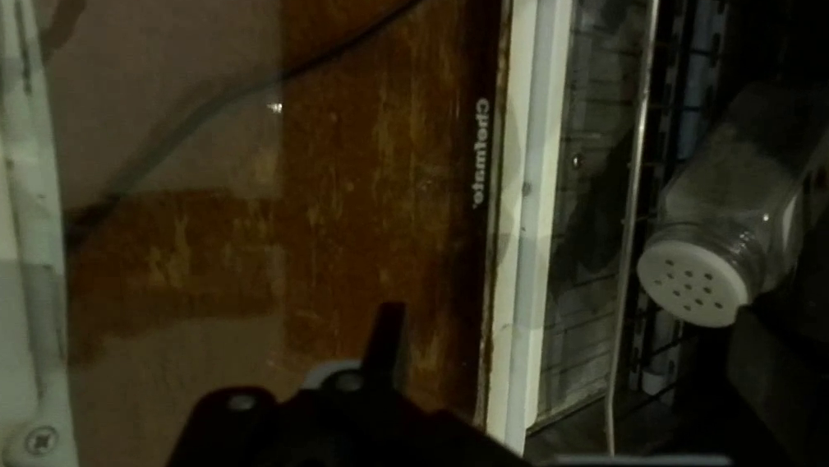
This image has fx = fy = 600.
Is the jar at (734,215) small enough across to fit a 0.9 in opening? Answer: No
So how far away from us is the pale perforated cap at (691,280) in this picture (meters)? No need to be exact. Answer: 0.21 m
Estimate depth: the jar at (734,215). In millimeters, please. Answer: 208 mm
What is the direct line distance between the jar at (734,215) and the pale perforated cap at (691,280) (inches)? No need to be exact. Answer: 1 in
